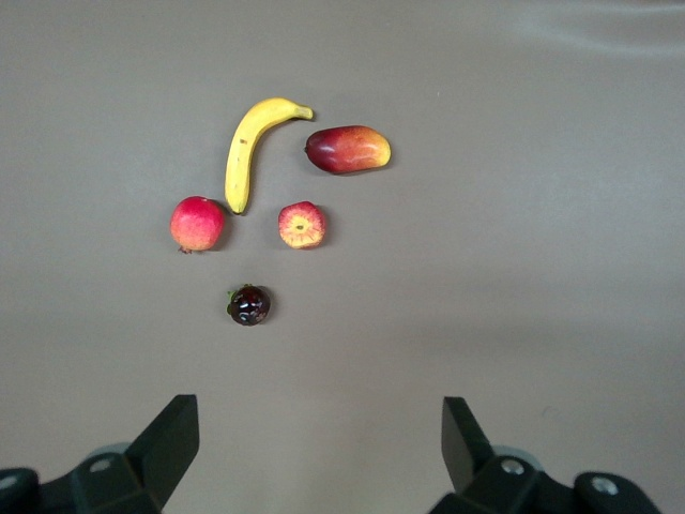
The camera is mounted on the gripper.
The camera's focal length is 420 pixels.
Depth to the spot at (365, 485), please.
68.7 cm
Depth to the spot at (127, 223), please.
65.7 cm
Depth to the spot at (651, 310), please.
64.3 cm
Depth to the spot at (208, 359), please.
67.5 cm
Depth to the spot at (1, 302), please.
67.5 cm
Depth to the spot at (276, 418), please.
68.0 cm
